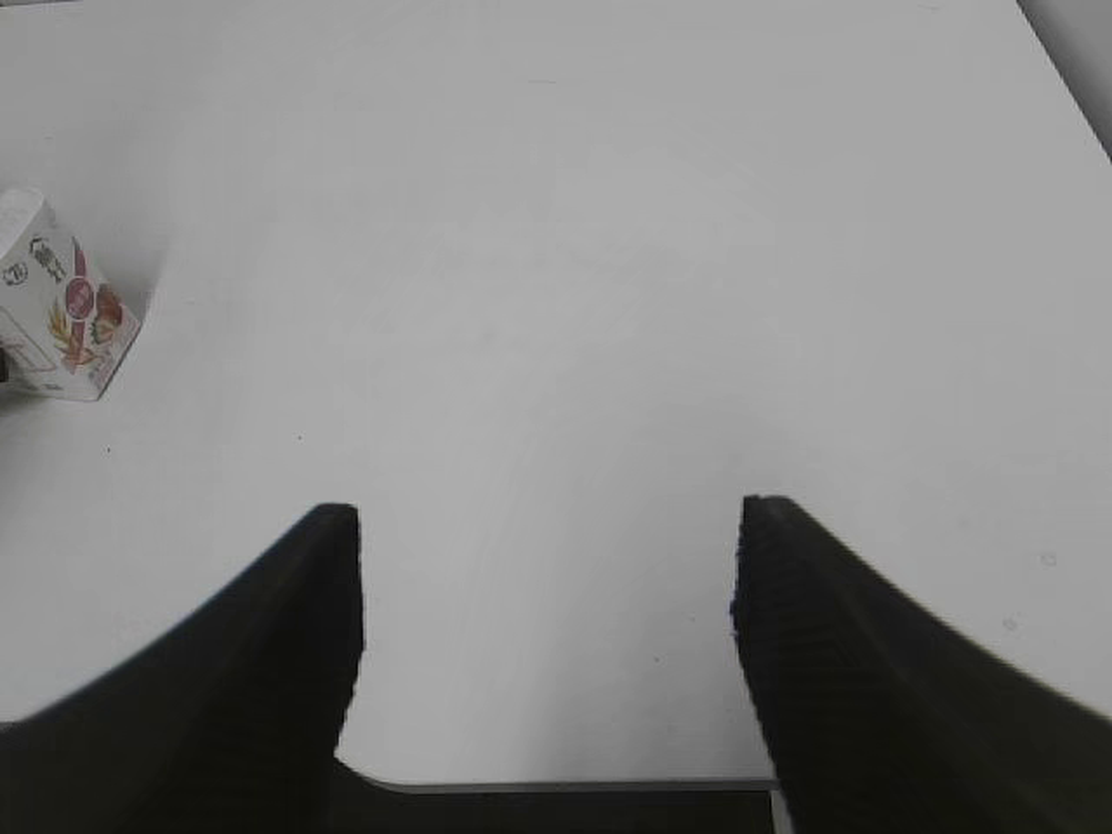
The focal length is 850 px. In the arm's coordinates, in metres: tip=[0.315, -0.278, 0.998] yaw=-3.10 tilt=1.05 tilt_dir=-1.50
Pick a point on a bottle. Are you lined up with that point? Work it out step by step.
Bottle: at (61, 320)
Where the gripper would land, going straight down: (587, 825)
Gap right in the image ≈ -0.228 m
Gap up in the image ≈ 0.207 m
Image right, in the arm's axes = (cos(yaw), sin(yaw)) = (cos(-3.10), sin(-3.10)) = (-0.999, -0.042)
Image up, in the arm's axes = (-sin(yaw), cos(yaw)) = (0.042, -0.999)
Move = gap right × image right + gap up × image up = -0.228 × (-0.999, -0.042) + 0.207 × (0.042, -0.999) = (0.236, -0.197) m
Goal = tip + move = (0.315, -0.278) + (0.236, -0.197) = (0.551, -0.475) m
Length of the move = √(0.236² + (-0.197)²) = 0.307 m
Lined up (within 0.02 m)? 0.307 ≥ 0.02, so no
